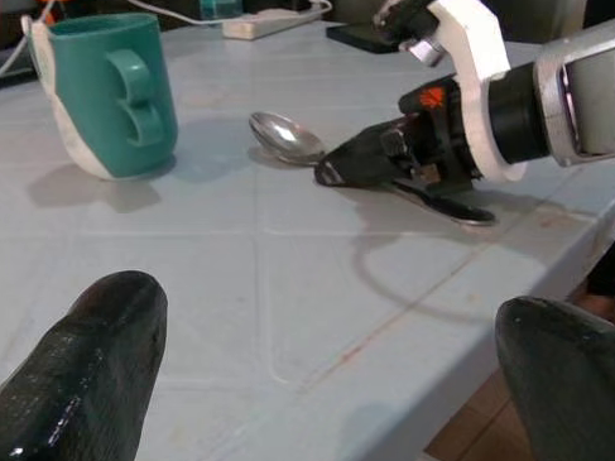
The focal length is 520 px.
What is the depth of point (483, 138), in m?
0.247
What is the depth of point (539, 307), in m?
0.092
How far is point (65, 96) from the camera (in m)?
0.311
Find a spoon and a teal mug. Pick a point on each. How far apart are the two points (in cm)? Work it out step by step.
Spoon: pixel (288, 143), depth ≈ 35.5 cm
Teal mug: pixel (101, 65), depth ≈ 29.3 cm
Offset across the image ≈ 11.1 cm
Depth offset = 35.5 − 29.3 = 6.2 cm
Straight-line distance = √(offset across the image² + depth offset²) = √(11.1² + 6.2²) = 12.7 cm
